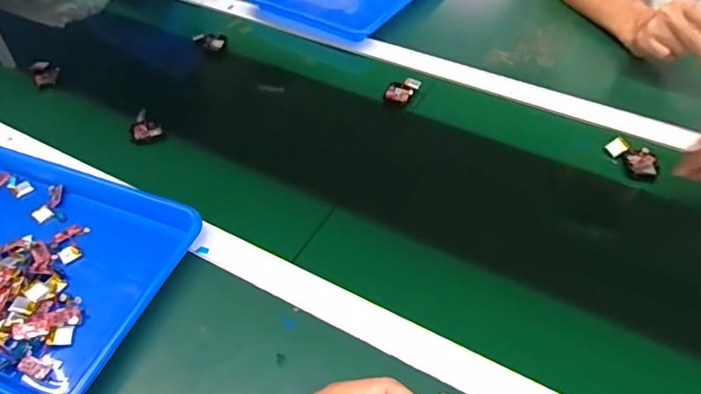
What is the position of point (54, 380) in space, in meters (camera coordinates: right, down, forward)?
(-0.273, 0.169, 0.442)

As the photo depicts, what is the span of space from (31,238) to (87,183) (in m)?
0.089

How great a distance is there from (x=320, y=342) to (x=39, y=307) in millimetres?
277

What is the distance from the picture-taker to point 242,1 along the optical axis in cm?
91.0

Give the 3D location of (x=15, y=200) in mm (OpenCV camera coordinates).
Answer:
(-396, 5, 585)

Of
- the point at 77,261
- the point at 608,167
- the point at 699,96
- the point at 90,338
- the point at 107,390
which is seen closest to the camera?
the point at 107,390

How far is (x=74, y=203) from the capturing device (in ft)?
1.924

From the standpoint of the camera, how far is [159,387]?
1.434ft

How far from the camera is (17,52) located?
127.4 cm

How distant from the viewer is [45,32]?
1262mm

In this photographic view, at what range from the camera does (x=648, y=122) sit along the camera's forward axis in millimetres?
664

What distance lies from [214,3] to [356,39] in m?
0.272

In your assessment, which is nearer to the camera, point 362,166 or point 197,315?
point 197,315

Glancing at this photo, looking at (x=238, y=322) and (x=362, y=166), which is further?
(x=362, y=166)

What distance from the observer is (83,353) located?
18.40 inches

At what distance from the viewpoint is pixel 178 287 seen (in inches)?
19.56

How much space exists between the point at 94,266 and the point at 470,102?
1.737 feet

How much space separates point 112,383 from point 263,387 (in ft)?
0.444

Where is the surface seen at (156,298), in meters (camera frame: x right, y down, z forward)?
(-0.189, 0.100, 0.481)

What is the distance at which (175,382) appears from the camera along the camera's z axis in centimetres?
43.9

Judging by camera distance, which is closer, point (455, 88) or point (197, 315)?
point (197, 315)

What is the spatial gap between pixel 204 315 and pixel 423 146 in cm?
101.2

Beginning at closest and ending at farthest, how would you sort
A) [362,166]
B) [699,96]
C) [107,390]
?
[107,390], [699,96], [362,166]
